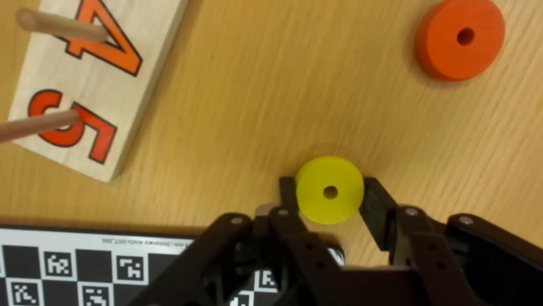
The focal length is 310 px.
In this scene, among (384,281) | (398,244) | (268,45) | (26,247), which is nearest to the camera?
(384,281)

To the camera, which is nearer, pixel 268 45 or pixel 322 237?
pixel 268 45

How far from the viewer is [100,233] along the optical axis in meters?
0.170

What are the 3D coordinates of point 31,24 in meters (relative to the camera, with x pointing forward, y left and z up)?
(0.097, 0.075, 0.041)

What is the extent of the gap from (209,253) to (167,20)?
0.101m

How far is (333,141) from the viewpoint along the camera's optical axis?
165mm

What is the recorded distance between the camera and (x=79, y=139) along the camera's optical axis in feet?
0.493

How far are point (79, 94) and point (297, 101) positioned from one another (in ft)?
0.339

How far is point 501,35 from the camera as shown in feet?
0.464

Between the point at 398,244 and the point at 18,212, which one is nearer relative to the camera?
the point at 398,244

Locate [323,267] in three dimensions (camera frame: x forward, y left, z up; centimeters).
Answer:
(8.7, -1.4, -3.2)

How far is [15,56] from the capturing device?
150mm

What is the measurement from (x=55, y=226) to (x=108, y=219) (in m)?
0.030

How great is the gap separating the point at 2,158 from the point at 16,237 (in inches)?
1.70

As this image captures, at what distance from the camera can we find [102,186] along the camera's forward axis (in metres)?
0.170

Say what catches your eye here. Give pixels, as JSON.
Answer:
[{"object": "orange ring", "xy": [474, 55]}]

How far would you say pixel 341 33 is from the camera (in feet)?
0.491

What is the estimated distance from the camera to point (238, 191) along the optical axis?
0.172 meters
